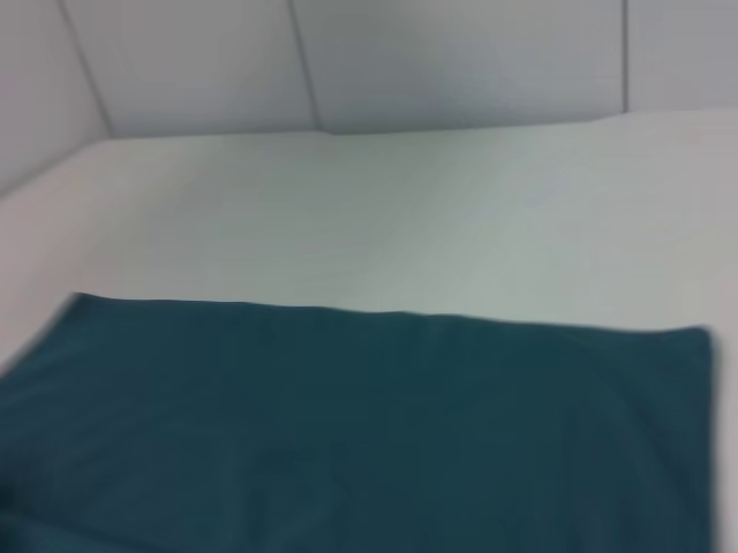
Query: Need the closer of the shirt located at column 346, row 415 and the spot at column 560, row 290 to the camera.
Result: shirt located at column 346, row 415
Query: Is the spot at column 546, row 427 or is the spot at column 279, row 286 the farther one from the camera?
Result: spot at column 279, row 286
Query: More than 29 centimeters between the camera and the spot at column 132, row 279? Answer yes or no.
Result: yes
Query: So how far away from us is the spot at column 578, row 266 in this picture, in centimeters?
Result: 53.2
Query: How far off is the spot at column 422, row 224 from whoever took this picture, in centimeters?
Result: 64.5
Query: Could you estimate how far the spot at column 597, row 137 is from the camera, in centimeters?
Result: 74.3
